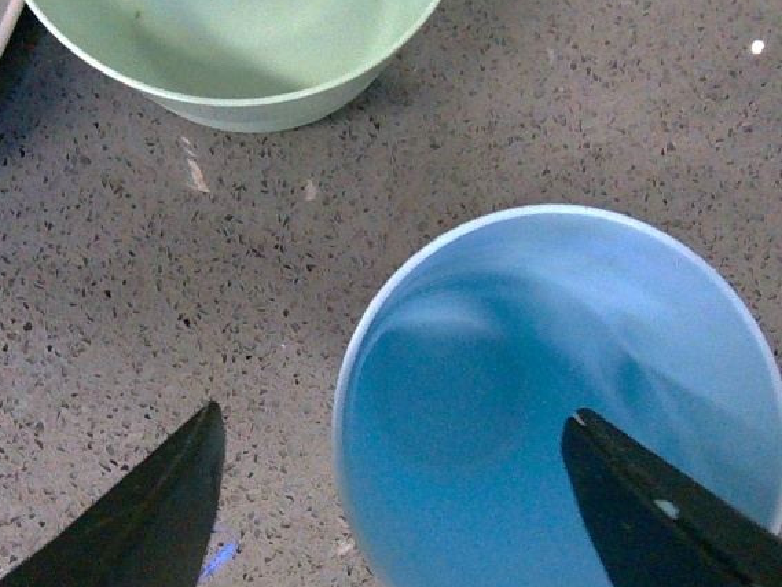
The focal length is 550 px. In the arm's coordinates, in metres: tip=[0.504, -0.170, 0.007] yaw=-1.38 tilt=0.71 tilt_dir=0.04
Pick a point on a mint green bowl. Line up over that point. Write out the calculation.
Mint green bowl: pixel (232, 36)
Going straight down, the gripper lands at: (337, 419)
Error right in the picture ≈ -0.038 m
Error up in the picture ≈ 0.121 m
Picture right, in the arm's axes = (cos(yaw), sin(yaw)) = (cos(-1.38), sin(-1.38)) = (0.190, -0.982)
Picture up, in the arm's axes = (-sin(yaw), cos(yaw)) = (0.982, 0.190)
Move = error right × picture right + error up × picture up = -0.038 × (0.190, -0.982) + 0.121 × (0.982, 0.190) = (0.112, 0.060) m
Target = tip + move = (0.504, -0.170) + (0.112, 0.060) = (0.616, -0.110) m
Distance to move = √(0.112² + 0.060²) = 0.127 m
Lined up to begin with (within 0.02 m)? 0.127 ≥ 0.02, so no
